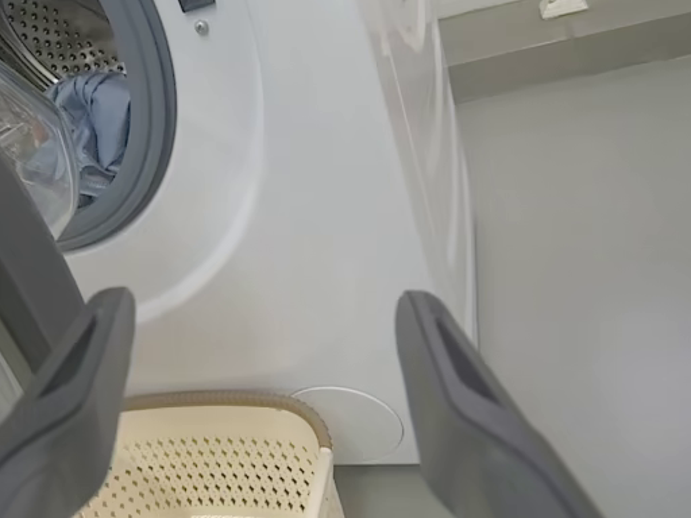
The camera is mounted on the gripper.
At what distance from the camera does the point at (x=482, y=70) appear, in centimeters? approx. 123.0 cm
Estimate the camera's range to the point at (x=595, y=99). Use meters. approx. 1.144 m
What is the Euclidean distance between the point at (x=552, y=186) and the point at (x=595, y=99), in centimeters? approx. 25.9 cm
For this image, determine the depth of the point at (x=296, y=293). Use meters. approx. 0.513 m
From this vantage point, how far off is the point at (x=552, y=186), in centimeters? approx. 97.7 cm
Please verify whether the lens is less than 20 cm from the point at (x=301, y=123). no
